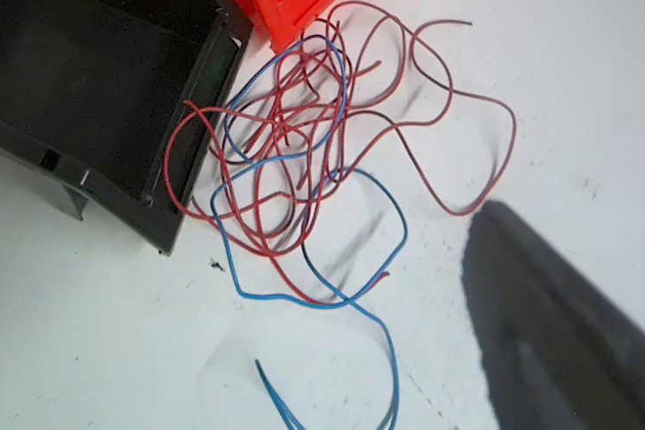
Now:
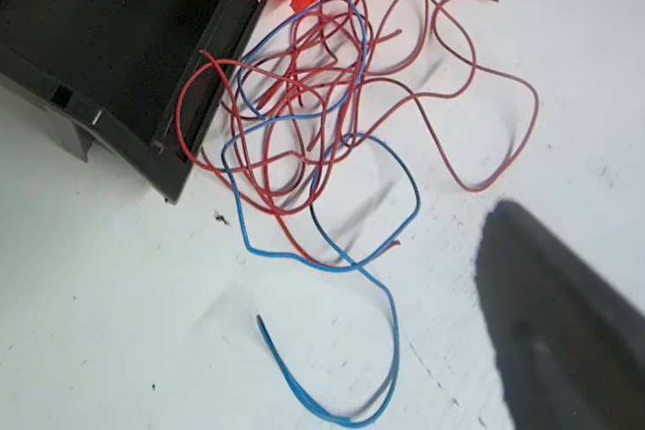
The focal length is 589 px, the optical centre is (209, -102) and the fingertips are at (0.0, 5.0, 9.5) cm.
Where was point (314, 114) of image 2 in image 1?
[301, 153]
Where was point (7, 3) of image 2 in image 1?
out of view
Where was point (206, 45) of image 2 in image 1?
[189, 95]
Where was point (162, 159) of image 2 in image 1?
[153, 212]
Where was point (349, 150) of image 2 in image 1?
[337, 185]
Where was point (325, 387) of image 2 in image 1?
[329, 426]
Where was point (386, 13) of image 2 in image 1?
[363, 47]
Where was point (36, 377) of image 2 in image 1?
out of view
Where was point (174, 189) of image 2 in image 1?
[167, 240]
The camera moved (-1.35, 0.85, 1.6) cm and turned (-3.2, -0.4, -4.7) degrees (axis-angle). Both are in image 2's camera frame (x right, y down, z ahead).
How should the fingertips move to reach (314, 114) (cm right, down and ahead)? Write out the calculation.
In image 1: (301, 153)
Lens distortion: small
With the camera's turn undone = (301, 153) rotated by (3.2, 0.4, 4.7) degrees = (284, 122)
Disparity in x = 284 - 314 = -30 px
Pixels from centre = 284 - 209 = 75 px
Depth = (focal length * move right - pixels from centre * move ahead) / disparity = (589 * (-1.35) - 75 * 1.6) / (-30) = (-795.15 - 120) / (-30) = -915.15 / (-30) = 30.5 cm
Right of the camera ≈ 5.5 cm
Down from the camera ≈ 10.5 cm
Offset = (right, down, depth) - fingertips = (5.5, 10.5, 30.5) - (0.0, 5.0, 9.5) = (5.5, 5.5, 21.0) cm
If I closed now, would that point be between the fingertips? no
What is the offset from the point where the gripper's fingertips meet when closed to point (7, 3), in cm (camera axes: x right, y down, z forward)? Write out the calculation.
In image 1: out of view, so can't triangulate
Depth by eye ≈ 33.7 cm
Right of the camera ≈ -11.6 cm
Down from the camera ≈ 5.7 cm
Offset = (right, down, depth) - fingertips = (-11.6, 5.7, 33.7) - (0.0, 5.0, 9.5) = (-11.6, 0.7, 24.2) cm
If I closed now, would that point be between the fingertips? no
